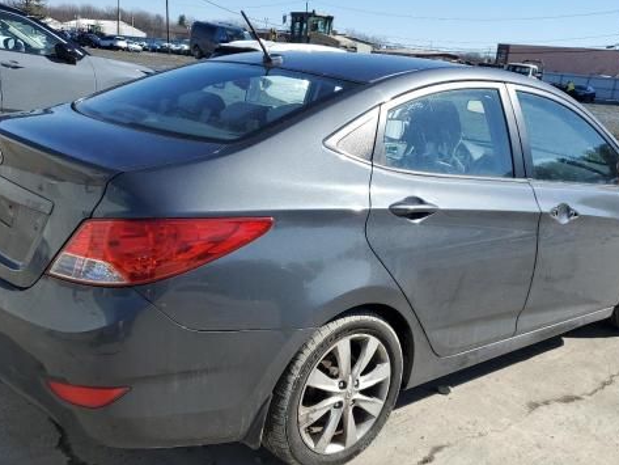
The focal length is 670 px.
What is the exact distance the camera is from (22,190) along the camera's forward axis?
7.67 ft

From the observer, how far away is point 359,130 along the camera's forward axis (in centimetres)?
256

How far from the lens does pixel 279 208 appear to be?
223 cm

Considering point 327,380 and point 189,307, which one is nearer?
point 189,307

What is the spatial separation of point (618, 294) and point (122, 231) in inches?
126

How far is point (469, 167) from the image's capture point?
2986 millimetres

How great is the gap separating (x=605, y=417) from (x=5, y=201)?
291cm

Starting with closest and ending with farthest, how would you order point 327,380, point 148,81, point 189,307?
point 189,307 → point 327,380 → point 148,81

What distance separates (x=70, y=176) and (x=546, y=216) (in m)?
2.17

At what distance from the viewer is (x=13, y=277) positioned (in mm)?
2261

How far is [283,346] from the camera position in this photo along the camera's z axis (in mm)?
2266

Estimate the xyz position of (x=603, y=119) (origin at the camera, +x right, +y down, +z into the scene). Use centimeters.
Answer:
(1057, -403, 2396)

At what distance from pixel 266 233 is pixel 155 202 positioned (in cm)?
37

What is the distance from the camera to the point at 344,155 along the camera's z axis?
249 cm

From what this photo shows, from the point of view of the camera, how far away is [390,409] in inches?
110

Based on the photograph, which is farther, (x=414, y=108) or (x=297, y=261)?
(x=414, y=108)

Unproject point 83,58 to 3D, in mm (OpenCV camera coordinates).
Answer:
(-2792, -2144, 8406)

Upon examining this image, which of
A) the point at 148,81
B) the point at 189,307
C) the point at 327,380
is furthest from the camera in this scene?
the point at 148,81

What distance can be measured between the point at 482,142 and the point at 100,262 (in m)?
1.84

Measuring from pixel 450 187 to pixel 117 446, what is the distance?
1630 mm

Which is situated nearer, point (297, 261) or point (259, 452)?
point (297, 261)

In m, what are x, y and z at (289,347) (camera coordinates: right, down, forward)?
(-0.07, 0.40, 2.29)

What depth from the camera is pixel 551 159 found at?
342cm
